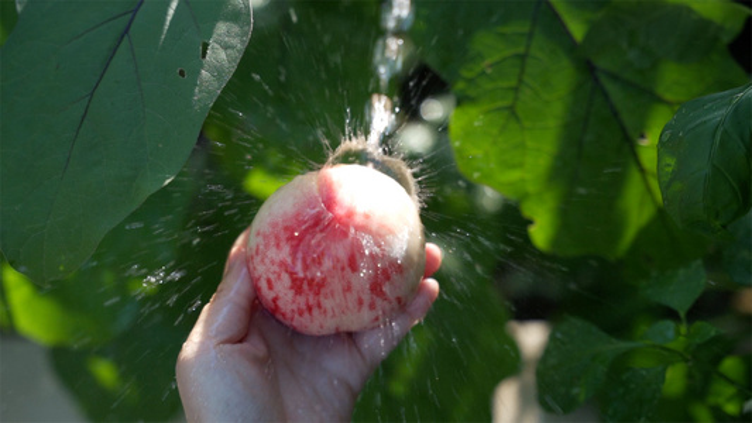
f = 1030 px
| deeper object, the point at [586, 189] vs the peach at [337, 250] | the point at [586, 189] |
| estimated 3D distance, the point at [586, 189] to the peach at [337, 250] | 15.9 centimetres |
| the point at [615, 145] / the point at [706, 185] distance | 16.3 centimetres |
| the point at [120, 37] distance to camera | 38.8 centimetres |
